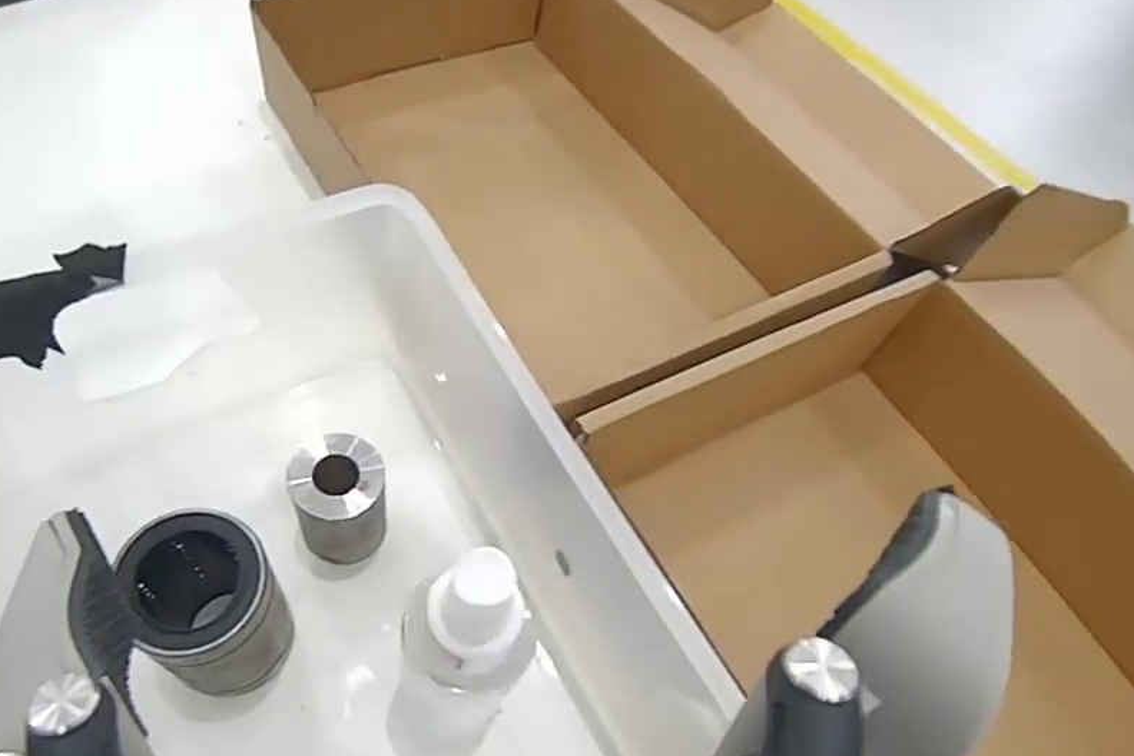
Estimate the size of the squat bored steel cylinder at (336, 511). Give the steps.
Actual span ≈ 5.6 cm
Edge pixels: (333, 433), (339, 564)
Span in pixels = √((339 - 333)² + (564 - 433)²) = 131 px
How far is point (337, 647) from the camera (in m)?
0.28
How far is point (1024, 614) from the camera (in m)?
0.31
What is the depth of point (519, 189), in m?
0.42
